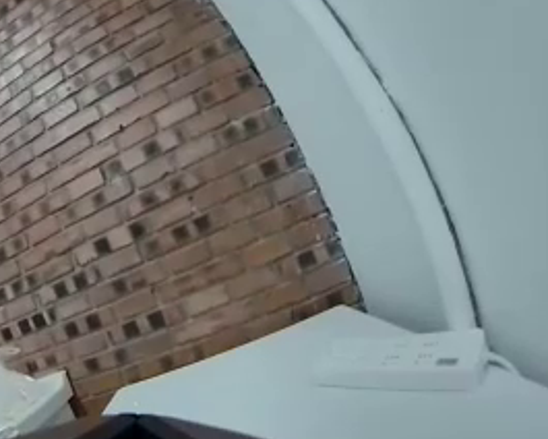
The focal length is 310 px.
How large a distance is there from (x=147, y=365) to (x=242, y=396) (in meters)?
0.381

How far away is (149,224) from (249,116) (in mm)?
370

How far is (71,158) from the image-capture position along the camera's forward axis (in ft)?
2.382

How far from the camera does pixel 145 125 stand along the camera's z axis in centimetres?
76.3

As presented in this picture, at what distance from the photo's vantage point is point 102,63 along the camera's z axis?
2.500ft

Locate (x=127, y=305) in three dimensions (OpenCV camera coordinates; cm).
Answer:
(-36.4, 22.0, 71.8)

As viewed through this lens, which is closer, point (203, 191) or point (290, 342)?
point (290, 342)

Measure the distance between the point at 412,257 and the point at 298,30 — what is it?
39.2 cm

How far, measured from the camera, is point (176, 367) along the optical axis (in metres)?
0.725

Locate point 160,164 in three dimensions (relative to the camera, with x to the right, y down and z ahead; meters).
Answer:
(-0.277, -0.146, 0.760)

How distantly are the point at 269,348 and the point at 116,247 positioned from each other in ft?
1.482

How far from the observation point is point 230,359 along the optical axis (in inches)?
25.61

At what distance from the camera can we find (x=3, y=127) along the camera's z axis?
700mm

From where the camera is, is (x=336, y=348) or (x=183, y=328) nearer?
(x=336, y=348)

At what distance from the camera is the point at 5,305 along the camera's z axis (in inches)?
25.85

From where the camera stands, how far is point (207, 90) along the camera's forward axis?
794 millimetres

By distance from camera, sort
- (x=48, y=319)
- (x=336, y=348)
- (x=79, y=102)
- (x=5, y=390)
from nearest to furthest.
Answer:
(x=336, y=348) < (x=5, y=390) < (x=48, y=319) < (x=79, y=102)

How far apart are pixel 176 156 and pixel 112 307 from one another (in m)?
0.431

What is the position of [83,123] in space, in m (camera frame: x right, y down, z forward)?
(-0.495, -0.285, 0.739)

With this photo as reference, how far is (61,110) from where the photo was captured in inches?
28.82

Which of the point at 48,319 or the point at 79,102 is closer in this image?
the point at 48,319

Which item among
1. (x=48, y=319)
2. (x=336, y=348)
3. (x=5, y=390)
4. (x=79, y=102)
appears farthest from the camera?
(x=79, y=102)

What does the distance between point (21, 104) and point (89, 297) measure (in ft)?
2.086
